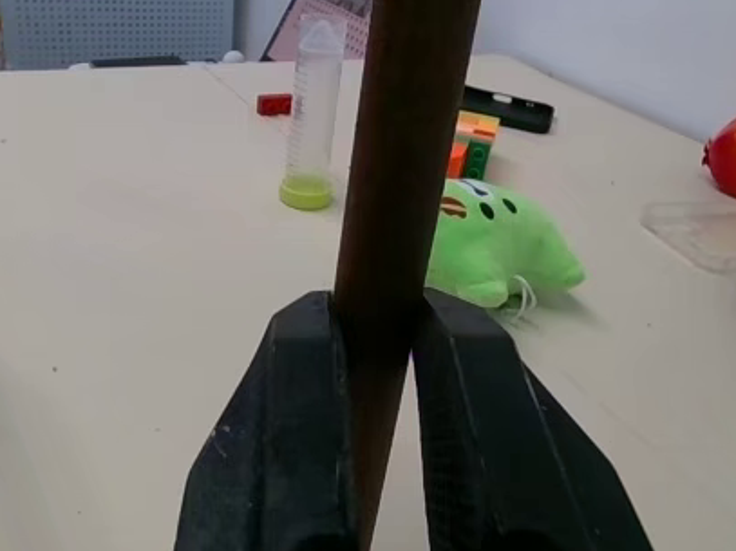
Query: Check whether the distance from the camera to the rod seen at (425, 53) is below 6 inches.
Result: yes
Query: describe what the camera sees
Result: A dark gripper holds a brown rod over a pale table with a green plush toy, a clear tube with a yellow-green cap, some toy bricks and a few other items.
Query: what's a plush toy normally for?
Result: It's a soft toy for playing with or cuddling.
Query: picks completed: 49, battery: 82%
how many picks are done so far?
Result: 49 picks are completed.
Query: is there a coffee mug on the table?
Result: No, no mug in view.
